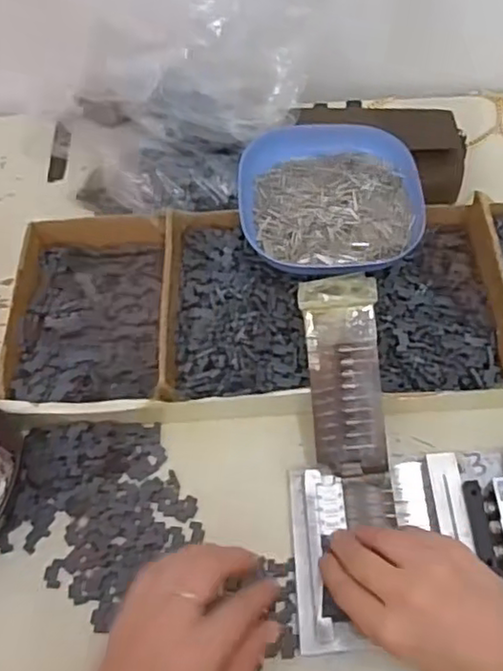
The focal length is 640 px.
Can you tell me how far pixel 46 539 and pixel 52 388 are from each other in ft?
0.341

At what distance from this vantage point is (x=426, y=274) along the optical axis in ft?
1.686

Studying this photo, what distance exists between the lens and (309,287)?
45.2 cm

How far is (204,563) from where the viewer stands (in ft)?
1.216

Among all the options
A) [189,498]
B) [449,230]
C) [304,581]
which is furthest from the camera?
[449,230]

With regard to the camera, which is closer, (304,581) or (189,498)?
(304,581)

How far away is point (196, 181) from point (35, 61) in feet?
1.301

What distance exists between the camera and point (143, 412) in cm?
49.5

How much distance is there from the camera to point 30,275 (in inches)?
20.92

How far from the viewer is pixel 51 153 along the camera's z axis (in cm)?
64.2

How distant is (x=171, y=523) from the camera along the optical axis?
0.456 metres

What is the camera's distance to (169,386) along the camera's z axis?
1.471 feet

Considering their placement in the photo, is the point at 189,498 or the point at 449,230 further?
the point at 449,230

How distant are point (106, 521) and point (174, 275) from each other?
18.2 cm

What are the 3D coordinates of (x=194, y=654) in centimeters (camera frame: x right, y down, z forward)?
(-2.7, 16.4, 34.1)

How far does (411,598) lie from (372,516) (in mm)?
90

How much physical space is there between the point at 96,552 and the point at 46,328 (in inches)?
6.98

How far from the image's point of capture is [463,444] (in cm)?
46.8

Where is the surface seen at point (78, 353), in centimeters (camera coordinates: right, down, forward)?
(-12.9, 1.4, 51.5)

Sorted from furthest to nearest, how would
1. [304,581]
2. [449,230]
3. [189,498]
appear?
[449,230] > [189,498] > [304,581]

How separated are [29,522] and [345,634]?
8.93 inches

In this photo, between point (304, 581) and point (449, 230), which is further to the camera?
point (449, 230)

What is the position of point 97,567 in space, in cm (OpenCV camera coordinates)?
(-9.8, 15.4, 44.6)
